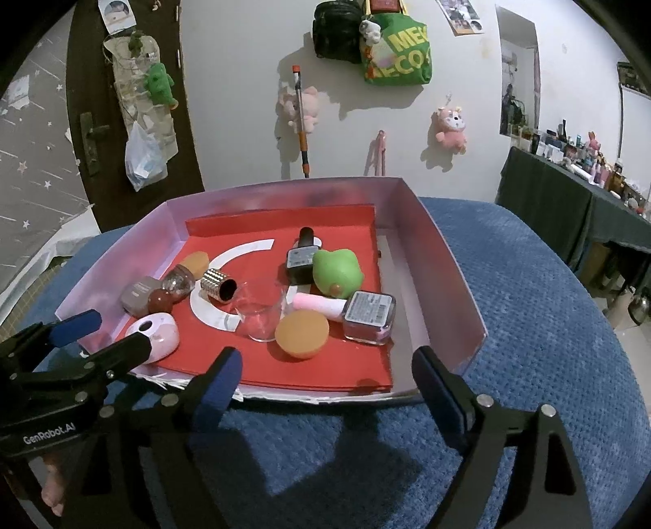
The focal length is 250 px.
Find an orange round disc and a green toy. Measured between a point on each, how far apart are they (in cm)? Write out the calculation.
Orange round disc: at (301, 333), depth ≈ 16.5 cm
Green toy: at (337, 274), depth ≈ 18.6 cm
Gap in the image plane ≈ 4.7 cm
Depth gap = 18.6 − 16.5 = 2.1 cm
Total distance = √(gap in the image plane² + depth gap²) = √(4.7² + 2.1²) = 5.1 cm
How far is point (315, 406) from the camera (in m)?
0.140
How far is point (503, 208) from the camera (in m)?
0.356
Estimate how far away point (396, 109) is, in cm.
98.9
